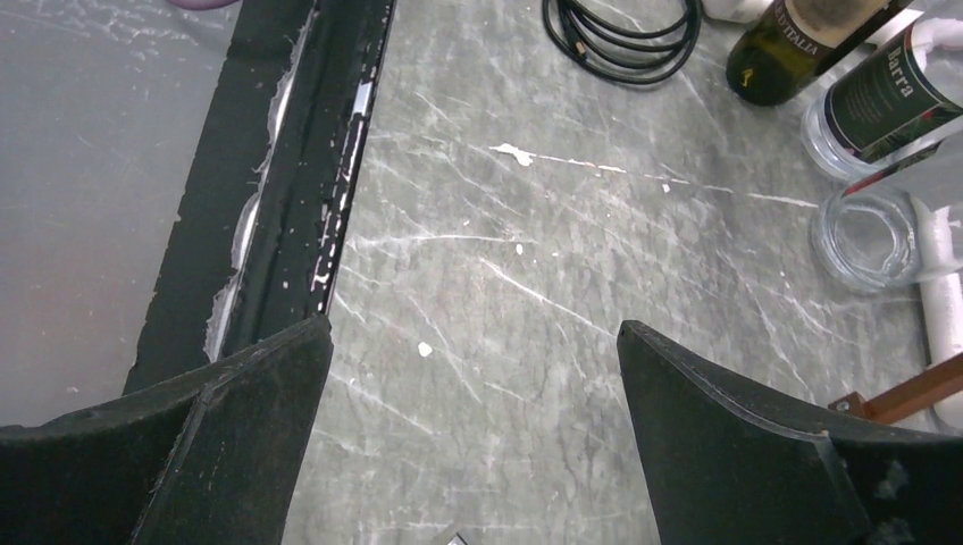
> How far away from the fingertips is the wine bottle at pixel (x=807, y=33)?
Roughly 394mm.
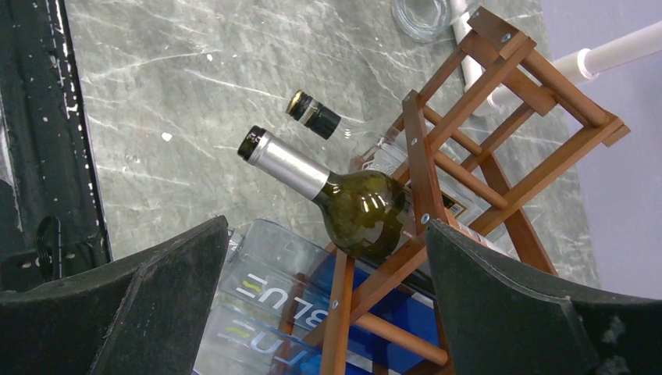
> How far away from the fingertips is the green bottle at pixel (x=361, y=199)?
Roughly 119mm.
